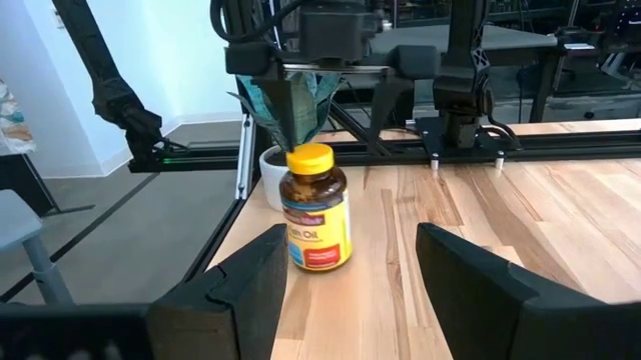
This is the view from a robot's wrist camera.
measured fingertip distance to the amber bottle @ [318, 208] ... 212 millimetres
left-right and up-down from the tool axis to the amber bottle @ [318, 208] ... left by 18 millimetres and down by 82 millimetres
